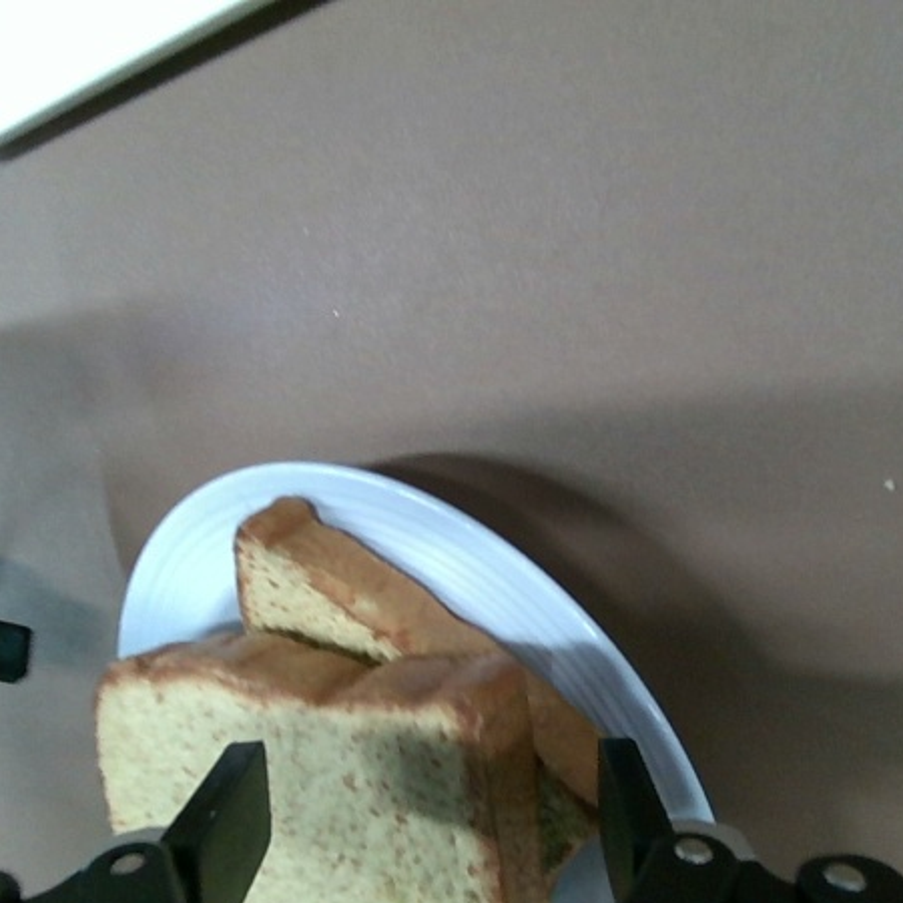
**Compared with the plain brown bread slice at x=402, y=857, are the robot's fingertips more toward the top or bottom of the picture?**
Top.

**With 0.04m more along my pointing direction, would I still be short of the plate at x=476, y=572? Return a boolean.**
False

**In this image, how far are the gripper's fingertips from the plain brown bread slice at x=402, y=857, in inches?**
0.7in.

